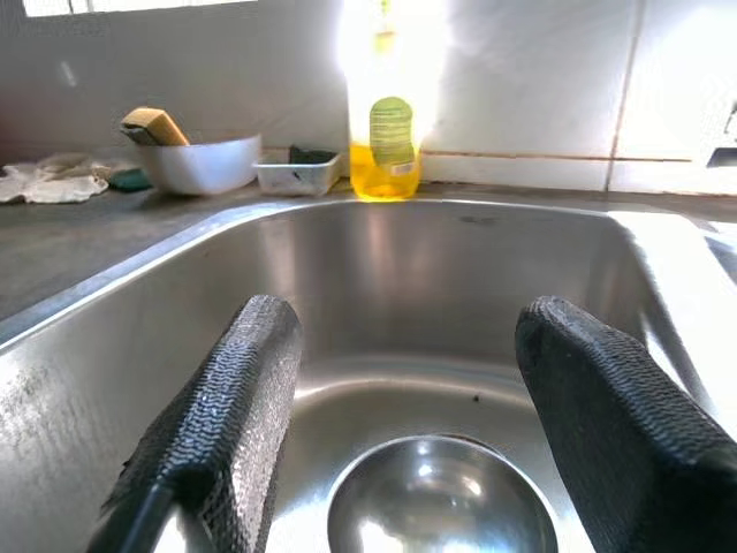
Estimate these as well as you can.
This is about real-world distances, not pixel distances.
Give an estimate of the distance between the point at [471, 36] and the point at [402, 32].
about 72 millimetres
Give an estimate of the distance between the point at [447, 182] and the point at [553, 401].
about 424 millimetres
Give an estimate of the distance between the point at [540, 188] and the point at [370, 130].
about 180 millimetres
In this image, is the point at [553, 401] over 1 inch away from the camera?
yes
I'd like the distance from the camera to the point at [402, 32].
about 409 millimetres
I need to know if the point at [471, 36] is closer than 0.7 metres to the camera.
yes
